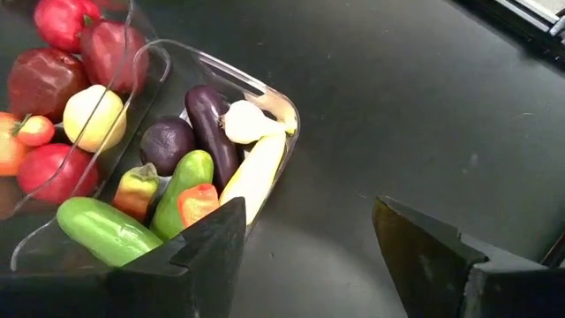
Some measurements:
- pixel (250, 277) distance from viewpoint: 13.3 in
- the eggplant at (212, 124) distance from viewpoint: 12.4 in
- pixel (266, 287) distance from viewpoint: 13.2 in
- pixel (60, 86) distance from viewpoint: 12.2 in
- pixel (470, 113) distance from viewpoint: 13.7 in
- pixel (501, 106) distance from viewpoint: 13.6 in
